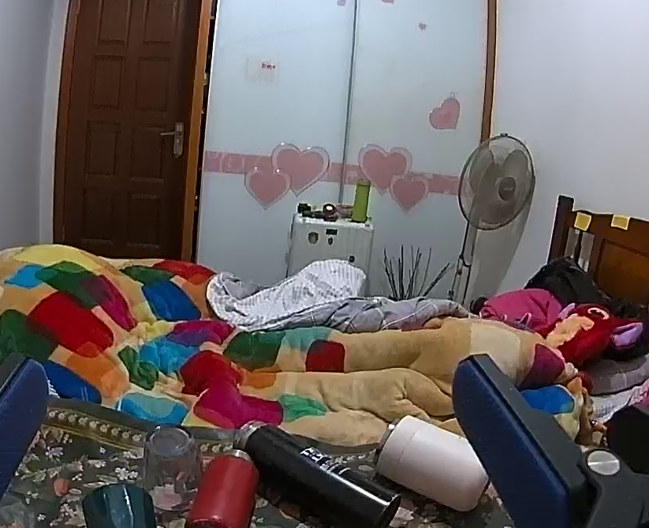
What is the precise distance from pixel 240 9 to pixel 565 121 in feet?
5.241

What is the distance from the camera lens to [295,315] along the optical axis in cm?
115.2

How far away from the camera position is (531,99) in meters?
2.069

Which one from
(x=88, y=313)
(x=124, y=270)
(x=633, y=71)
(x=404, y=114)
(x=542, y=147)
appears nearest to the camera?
(x=88, y=313)

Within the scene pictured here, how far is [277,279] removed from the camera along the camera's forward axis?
243.6 centimetres

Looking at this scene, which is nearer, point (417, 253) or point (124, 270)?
point (124, 270)

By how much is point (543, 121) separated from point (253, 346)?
170.8cm

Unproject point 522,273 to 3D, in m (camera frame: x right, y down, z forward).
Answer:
(0.940, 0.059, 2.163)

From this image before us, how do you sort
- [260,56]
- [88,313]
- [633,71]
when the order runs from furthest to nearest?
[260,56] > [633,71] > [88,313]

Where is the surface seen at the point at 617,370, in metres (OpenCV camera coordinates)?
(0.834, 0.311, 1.167)

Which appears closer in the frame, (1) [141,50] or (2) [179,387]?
(2) [179,387]

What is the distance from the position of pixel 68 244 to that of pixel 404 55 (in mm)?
2292

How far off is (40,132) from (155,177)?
79.4 centimetres

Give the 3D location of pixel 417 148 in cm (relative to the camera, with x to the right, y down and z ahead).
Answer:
(48.9, -58.2, 242.6)

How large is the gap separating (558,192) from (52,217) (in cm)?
282.7

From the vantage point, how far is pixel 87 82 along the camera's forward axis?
252.6 centimetres

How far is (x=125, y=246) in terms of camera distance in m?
2.827

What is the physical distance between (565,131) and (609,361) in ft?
3.516

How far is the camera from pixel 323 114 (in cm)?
230.5

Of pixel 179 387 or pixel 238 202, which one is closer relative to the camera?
pixel 179 387

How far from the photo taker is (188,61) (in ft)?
8.596

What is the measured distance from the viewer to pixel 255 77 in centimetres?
219.7

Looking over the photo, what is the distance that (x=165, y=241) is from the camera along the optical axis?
286.4cm
